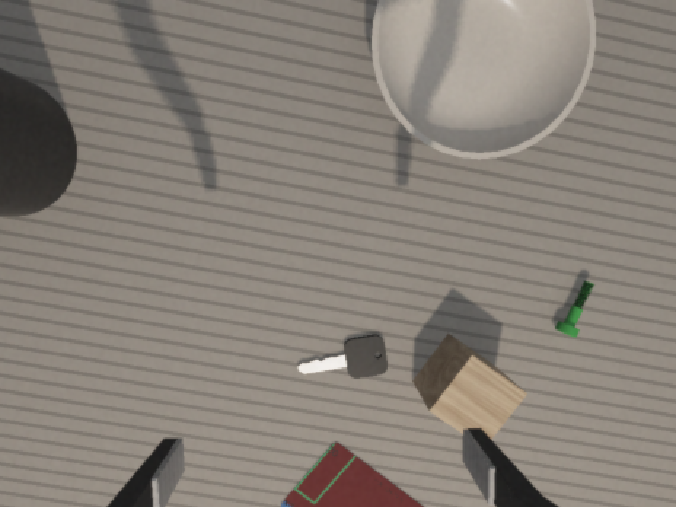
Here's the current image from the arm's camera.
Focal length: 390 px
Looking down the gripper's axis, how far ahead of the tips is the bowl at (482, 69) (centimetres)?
10 cm
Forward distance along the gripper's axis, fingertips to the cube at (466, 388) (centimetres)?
7 cm
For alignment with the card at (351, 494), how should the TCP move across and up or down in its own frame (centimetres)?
2 cm to the right, then 10 cm down
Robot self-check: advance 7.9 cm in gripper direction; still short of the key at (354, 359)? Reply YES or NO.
YES
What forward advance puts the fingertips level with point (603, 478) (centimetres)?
11 cm
